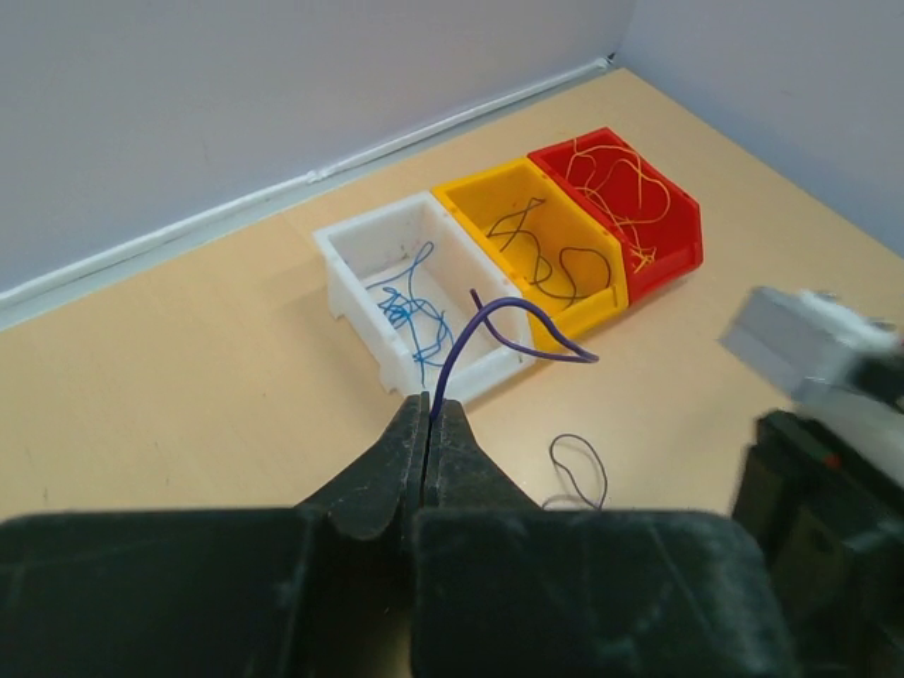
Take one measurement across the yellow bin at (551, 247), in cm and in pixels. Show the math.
Physical span ≈ 18.5 cm
Edges: (485, 171), (612, 315)
Span in the image = √((612 − 485)² + (315 − 171)²) = 192 px
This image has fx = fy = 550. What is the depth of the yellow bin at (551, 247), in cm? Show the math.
Depth = focal length × physical span ÷ span in the image = 550 × 18.5 ÷ 192 = 53.0 cm
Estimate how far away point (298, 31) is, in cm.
48.9
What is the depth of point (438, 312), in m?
0.53
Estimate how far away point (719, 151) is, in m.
0.76
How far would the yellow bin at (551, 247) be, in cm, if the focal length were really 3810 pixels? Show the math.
Depth = focal length × physical span ÷ span in the image = 3810 × 18.5 ÷ 192 = 367.1 cm
